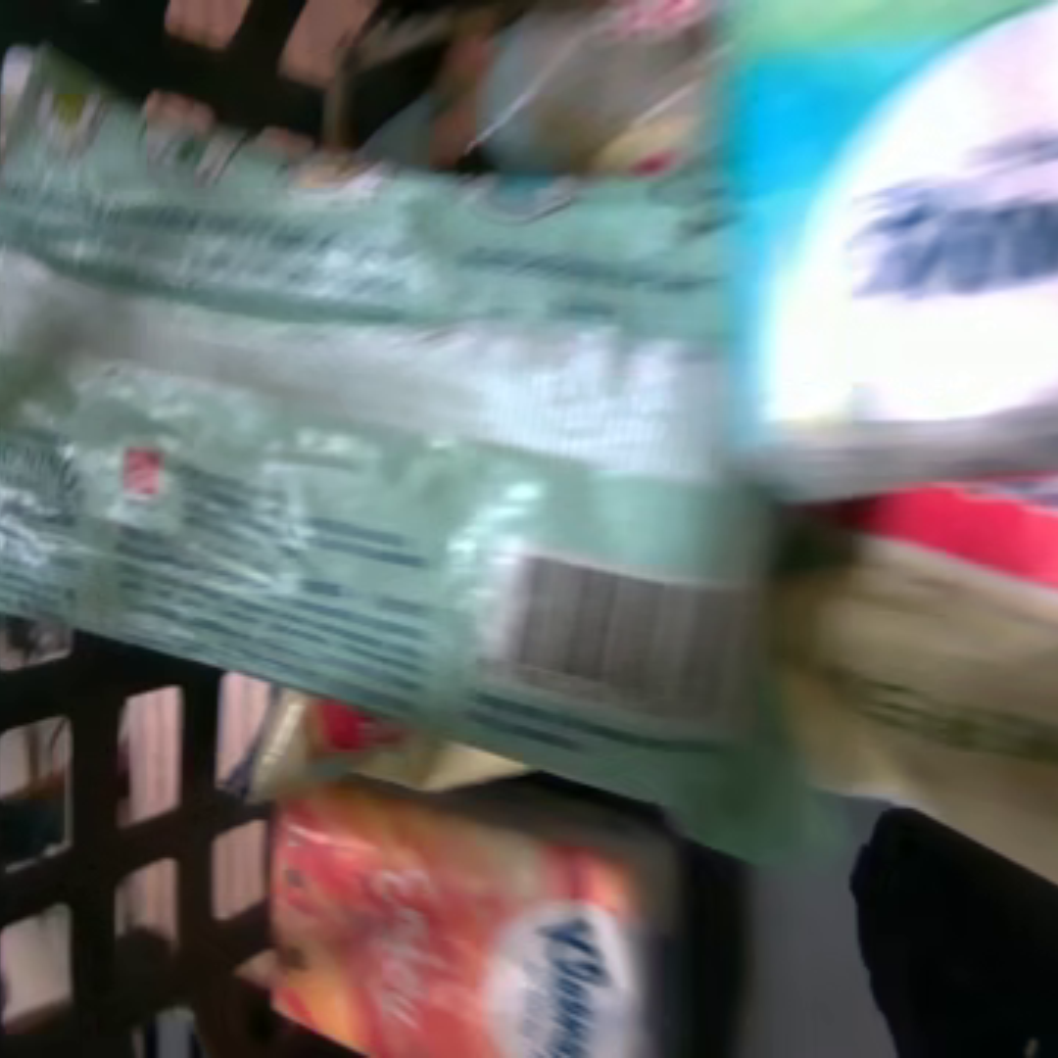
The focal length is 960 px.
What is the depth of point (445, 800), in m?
0.165
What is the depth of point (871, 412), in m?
0.072
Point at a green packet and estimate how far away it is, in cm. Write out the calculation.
Pixel: (333, 465)
Opposite edges: (336, 699), (499, 180)
Size in the image = √((499 - 336)² + (699 - 180)²) = 544 px
Actual size ≈ 5.6 cm
Distance = focal length × actual size / size in the image = 960 × 5.6 / 544 = 9.9 cm
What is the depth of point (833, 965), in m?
0.153
